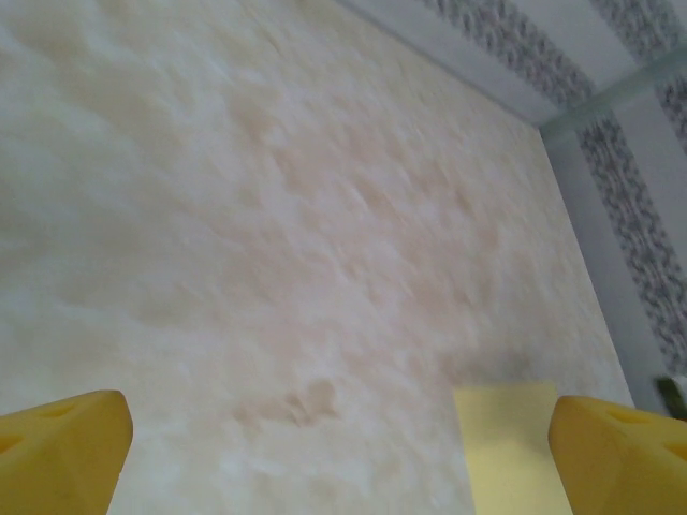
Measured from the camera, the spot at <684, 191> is 26.8 inches away.
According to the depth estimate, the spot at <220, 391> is 9.5 inches from the camera.
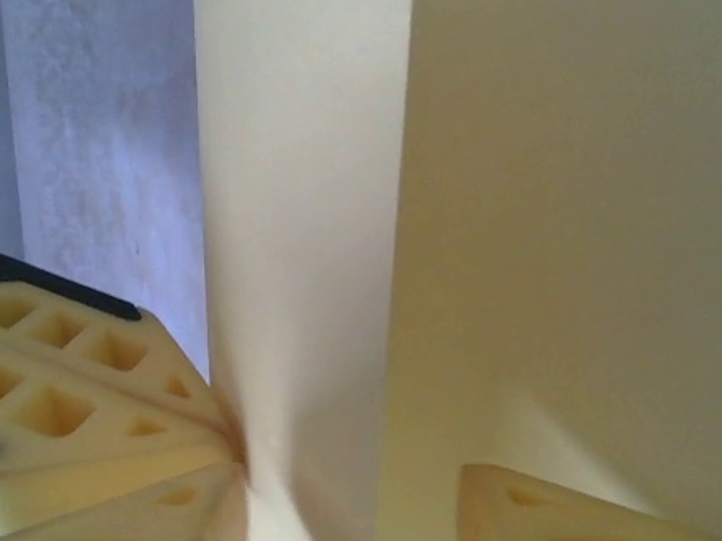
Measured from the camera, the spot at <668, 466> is 3.6 inches away.
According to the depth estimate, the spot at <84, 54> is 13.2 inches from the camera.
